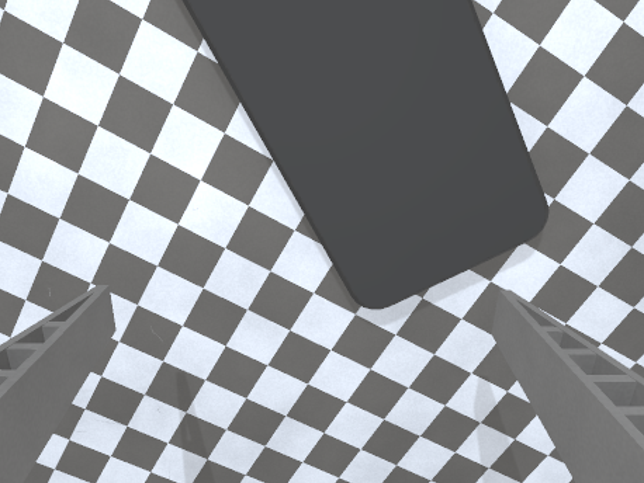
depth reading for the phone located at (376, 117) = 14.5 cm.
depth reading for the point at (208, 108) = 15.1 cm.
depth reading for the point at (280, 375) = 18.7 cm.
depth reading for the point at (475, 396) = 19.3 cm.
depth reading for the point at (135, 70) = 14.6 cm.
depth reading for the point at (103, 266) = 16.8 cm.
